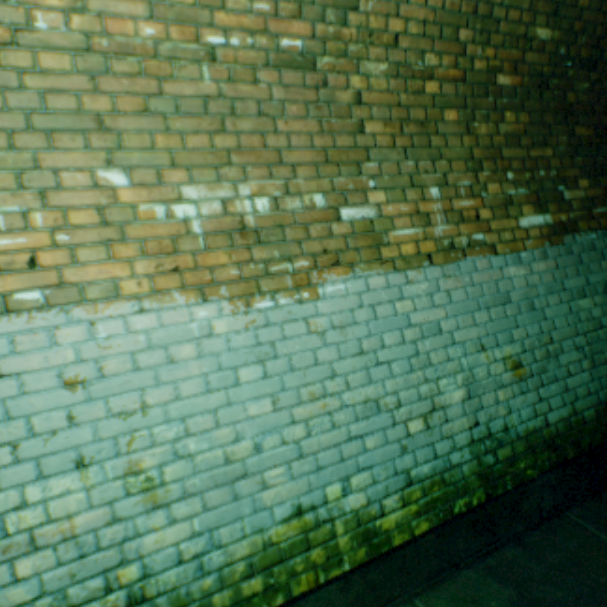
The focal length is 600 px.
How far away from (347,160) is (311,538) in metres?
2.26

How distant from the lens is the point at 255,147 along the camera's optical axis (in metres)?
3.57

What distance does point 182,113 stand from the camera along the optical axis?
3.39m

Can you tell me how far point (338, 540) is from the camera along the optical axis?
10.7ft

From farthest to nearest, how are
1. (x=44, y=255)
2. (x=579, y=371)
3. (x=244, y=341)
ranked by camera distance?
(x=579, y=371), (x=244, y=341), (x=44, y=255)

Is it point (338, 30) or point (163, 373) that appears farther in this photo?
point (338, 30)

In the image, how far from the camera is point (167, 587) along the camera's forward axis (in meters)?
2.89

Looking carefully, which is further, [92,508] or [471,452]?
[471,452]

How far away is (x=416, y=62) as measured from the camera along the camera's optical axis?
13.3 feet

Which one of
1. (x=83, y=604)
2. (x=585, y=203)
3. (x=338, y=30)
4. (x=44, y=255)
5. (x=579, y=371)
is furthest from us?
(x=585, y=203)

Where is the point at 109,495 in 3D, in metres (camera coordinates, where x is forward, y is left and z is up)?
(2.90, 0.84, -0.86)

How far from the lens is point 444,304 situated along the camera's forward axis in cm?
394

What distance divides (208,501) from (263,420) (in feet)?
1.54

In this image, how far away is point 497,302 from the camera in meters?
4.15

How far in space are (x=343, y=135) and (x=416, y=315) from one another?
1.24 metres

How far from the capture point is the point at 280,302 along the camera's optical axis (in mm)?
3462

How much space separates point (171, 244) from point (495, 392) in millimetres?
2275

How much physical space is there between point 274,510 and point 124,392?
3.12ft

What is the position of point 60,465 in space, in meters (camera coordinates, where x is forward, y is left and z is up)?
(2.86, 1.02, -0.71)

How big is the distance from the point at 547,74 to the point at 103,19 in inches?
132

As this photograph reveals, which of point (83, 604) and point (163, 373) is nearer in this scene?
point (83, 604)

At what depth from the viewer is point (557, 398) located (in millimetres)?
4160

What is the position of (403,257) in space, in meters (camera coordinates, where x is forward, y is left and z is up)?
(3.89, -0.68, 0.30)
